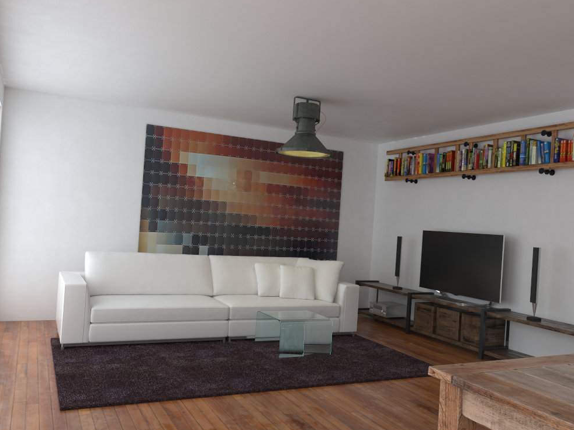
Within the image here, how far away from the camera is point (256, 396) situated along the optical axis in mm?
3679

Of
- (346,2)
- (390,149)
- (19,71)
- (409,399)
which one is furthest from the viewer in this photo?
(390,149)

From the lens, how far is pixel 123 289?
5.24 metres

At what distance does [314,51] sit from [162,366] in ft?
8.99

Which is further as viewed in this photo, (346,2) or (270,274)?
(270,274)

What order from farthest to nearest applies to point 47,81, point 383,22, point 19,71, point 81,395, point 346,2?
point 47,81 > point 19,71 > point 81,395 > point 383,22 > point 346,2

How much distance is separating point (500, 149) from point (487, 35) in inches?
95.9

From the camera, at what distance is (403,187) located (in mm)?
7098

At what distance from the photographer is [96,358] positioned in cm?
431

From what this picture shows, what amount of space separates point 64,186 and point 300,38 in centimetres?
356

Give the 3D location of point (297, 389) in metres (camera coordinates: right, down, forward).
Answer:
(0.08, 1.32, 3.89)

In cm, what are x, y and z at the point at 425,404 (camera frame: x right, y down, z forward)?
(100, 137, 374)

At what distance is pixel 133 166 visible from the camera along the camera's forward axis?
615 centimetres

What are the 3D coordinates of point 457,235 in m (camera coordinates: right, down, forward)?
(1.94, 0.23, 5.88)

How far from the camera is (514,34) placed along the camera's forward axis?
3.22m

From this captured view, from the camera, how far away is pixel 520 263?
532 centimetres

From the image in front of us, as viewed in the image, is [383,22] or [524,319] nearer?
[383,22]

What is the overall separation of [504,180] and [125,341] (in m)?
4.21

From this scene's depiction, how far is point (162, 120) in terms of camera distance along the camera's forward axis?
6.29 meters

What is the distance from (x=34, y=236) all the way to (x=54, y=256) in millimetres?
295

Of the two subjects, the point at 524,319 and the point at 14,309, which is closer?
the point at 524,319

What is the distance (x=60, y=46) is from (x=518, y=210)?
4561 millimetres

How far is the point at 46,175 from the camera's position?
5.74 meters
